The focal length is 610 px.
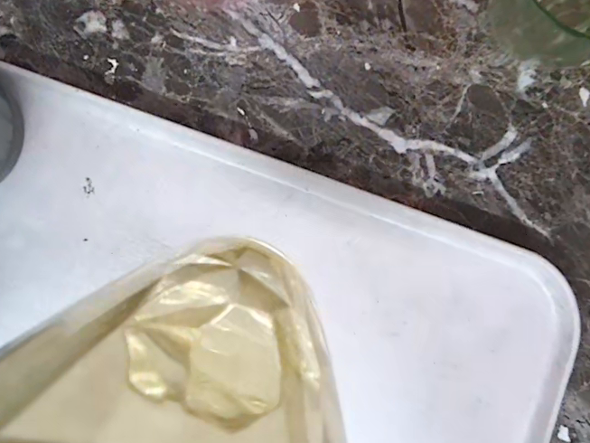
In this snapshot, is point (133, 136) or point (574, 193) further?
point (133, 136)

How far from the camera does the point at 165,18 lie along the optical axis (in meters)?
0.319

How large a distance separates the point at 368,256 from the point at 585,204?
11.1cm

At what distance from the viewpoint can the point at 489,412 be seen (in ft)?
0.972

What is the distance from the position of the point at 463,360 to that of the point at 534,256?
59 millimetres

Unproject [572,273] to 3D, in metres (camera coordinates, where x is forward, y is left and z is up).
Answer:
(0.294, -0.139, -0.024)

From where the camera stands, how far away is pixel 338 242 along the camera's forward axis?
1.000 ft

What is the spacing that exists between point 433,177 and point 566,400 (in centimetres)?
12.2

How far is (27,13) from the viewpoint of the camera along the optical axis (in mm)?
328

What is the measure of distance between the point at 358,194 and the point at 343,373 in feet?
0.273

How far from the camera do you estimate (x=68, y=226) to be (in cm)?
32.3

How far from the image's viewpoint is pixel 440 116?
30.1 centimetres

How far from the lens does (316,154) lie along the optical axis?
31.0cm

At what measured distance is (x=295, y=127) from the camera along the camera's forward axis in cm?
31.1

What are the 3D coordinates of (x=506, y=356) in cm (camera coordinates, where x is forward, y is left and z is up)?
(29.5, -10.5, -6.2)

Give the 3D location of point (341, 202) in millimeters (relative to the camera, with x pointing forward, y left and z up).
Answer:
(303, -25, 9)

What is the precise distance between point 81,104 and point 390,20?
16.3 cm

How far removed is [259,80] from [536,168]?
0.146 metres

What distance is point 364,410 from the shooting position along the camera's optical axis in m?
0.305
